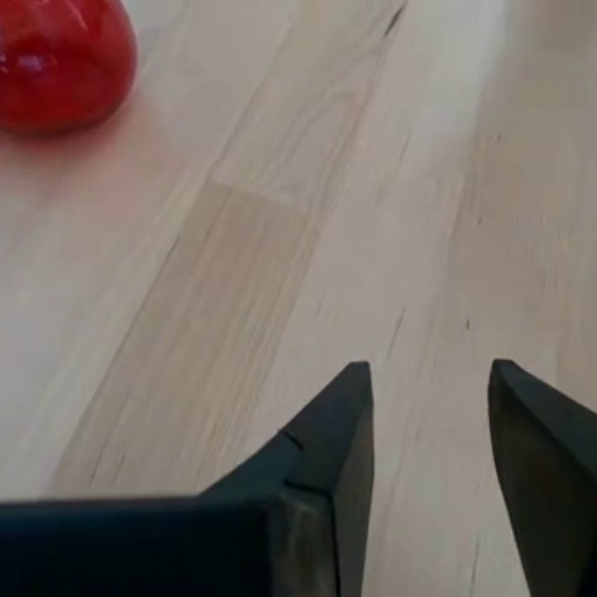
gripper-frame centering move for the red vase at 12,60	12.8cm to the left / 6.7cm up
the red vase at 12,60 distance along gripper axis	9.4cm
